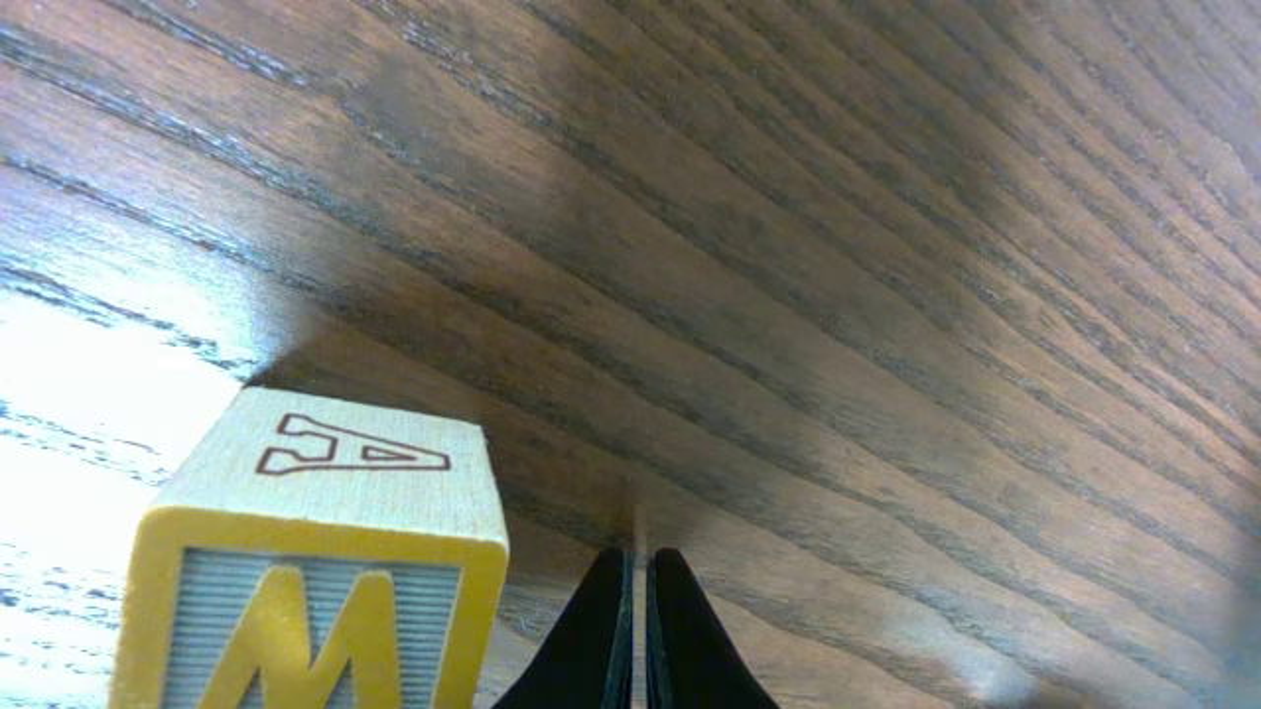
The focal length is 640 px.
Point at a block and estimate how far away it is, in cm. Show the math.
Position in the image: (318, 572)
Edge pixels: (137, 540), (499, 593)
Size in pixels = sqrt((499 - 137)^2 + (593 - 540)^2) = 366 px
True size: about 3.0 cm
Distance = focal length * true size / size in pixels = 640 * 3.0 / 366 = 5.2 cm
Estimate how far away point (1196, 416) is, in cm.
13.6
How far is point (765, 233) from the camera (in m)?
0.092
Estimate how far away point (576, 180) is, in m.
0.082
